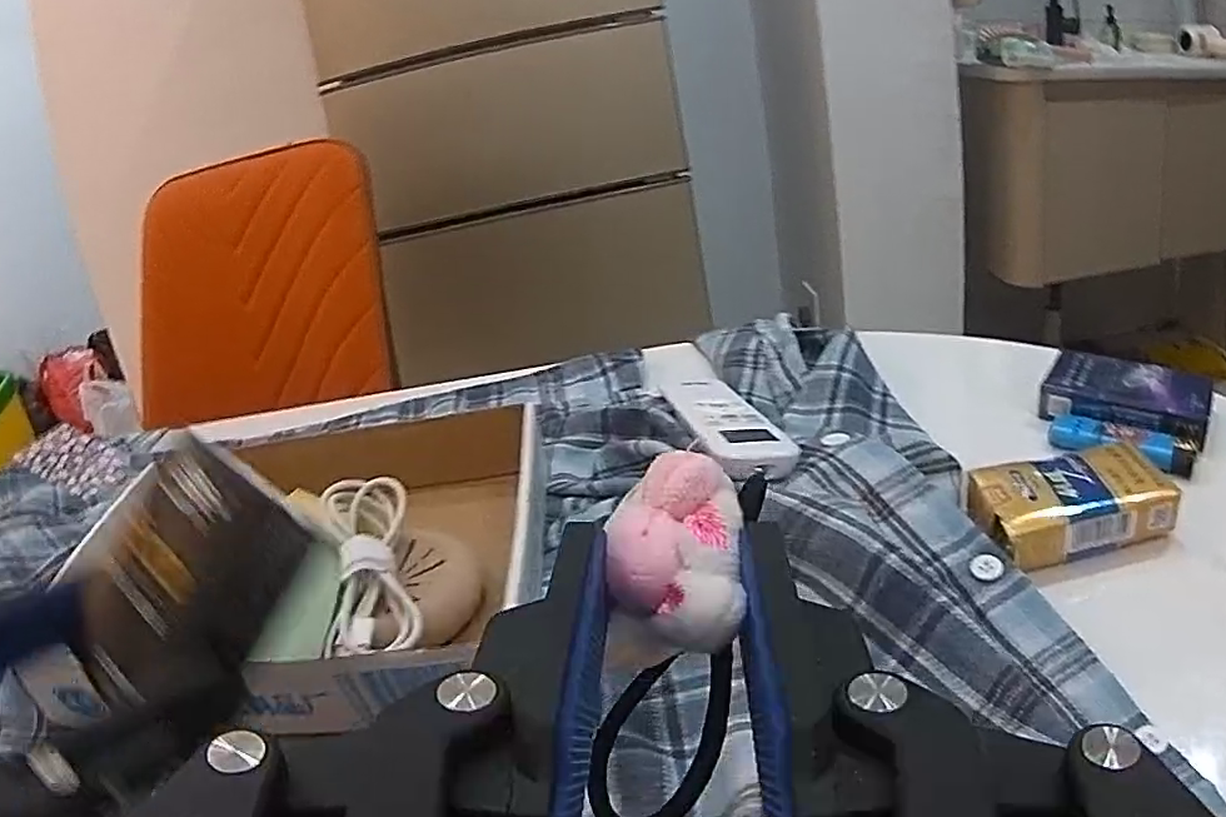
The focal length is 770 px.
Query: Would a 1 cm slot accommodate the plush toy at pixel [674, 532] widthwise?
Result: No.
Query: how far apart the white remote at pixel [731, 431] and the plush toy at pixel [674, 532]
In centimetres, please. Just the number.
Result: 24.4
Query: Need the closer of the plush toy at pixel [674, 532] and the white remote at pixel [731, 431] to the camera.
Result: plush toy
